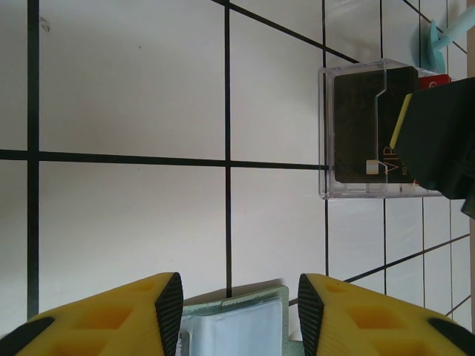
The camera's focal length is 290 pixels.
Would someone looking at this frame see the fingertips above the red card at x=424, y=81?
No.

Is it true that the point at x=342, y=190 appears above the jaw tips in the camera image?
Yes.

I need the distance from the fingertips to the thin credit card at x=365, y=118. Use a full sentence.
The thin credit card at x=365, y=118 lies roughly 0.176 meters from the fingertips.

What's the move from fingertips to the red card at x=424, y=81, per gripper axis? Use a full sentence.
The move that takes the tool tip to the red card at x=424, y=81, in its own frame, is 0.141 meters to the right, 0.041 meters up and 0.163 meters forward.

